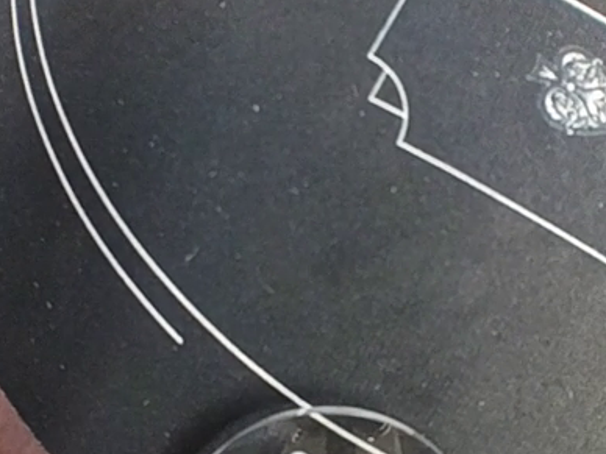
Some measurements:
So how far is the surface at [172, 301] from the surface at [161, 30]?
6.1 centimetres
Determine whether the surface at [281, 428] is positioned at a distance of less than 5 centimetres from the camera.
No
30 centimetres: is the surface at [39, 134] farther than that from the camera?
No
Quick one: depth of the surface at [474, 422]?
9.5 centimetres
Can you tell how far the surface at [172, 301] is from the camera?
10.6 centimetres
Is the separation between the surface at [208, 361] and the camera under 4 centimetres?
No
